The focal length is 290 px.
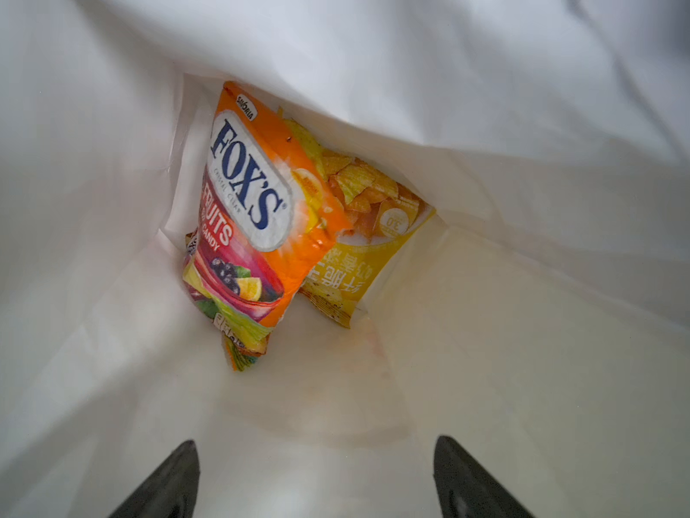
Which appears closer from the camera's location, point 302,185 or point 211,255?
point 302,185

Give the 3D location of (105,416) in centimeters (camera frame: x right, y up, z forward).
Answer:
(-15.3, -9.3, 16.2)

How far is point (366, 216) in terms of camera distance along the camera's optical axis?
22.5 cm

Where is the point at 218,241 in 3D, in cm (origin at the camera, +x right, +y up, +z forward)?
(-8.3, 1.0, 18.3)

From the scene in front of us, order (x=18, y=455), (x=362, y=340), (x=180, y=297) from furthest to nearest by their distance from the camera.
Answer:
(x=362, y=340), (x=180, y=297), (x=18, y=455)

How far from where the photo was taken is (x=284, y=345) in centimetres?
24.4

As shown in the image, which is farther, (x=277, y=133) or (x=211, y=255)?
(x=211, y=255)

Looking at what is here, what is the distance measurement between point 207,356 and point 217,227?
0.313 ft

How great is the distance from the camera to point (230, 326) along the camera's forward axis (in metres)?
0.202

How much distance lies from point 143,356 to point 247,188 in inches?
5.31

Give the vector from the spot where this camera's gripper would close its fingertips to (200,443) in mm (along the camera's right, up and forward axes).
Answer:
(-88, -58, 90)

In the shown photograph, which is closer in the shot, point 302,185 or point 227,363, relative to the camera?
point 302,185

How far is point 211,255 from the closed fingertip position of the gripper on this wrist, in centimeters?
14.1

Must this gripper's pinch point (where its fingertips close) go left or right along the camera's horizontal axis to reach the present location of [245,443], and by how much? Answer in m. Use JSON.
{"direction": "left", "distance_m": 0.061}

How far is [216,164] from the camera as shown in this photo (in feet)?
0.576

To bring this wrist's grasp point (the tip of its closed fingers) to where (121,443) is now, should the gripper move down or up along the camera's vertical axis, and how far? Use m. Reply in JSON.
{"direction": "down", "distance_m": 0.049}

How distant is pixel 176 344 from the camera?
7.99 inches

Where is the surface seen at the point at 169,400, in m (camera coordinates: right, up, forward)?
(-0.122, -0.091, 0.183)

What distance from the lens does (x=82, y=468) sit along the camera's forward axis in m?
0.145

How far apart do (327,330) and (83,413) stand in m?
0.186

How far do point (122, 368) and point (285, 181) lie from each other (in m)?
0.162

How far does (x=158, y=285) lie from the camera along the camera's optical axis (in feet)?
0.715

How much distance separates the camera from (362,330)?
286 mm

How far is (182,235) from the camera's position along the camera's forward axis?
24.8 centimetres

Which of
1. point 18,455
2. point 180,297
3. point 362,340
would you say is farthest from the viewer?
point 362,340

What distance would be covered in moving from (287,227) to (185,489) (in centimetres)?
12.3

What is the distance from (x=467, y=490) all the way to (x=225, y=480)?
0.173 metres
